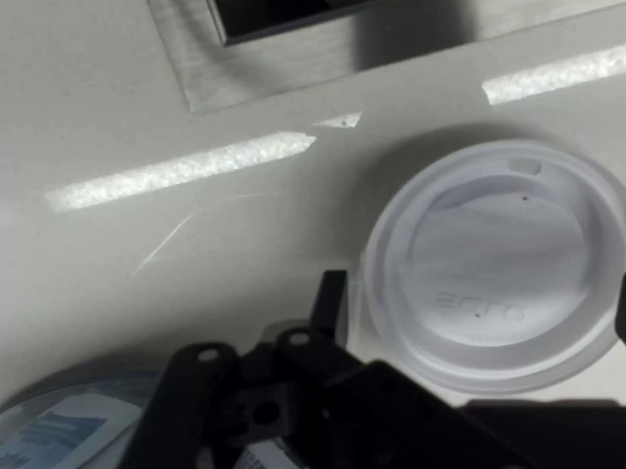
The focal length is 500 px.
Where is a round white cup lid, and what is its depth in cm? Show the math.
Location: (507, 261)
Edges: (441, 386), (558, 150)
Apparent size = sqrt((558 - 441)**2 + (386 - 150)**2) = 263 px
Real size ~ 8.4 cm
Distance from the camera = focal length * real size / apparent size = 500 * 8.4 / 263 = 16.0 cm
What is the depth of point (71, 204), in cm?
17.0
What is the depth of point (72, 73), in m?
0.153
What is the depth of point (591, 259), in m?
0.162
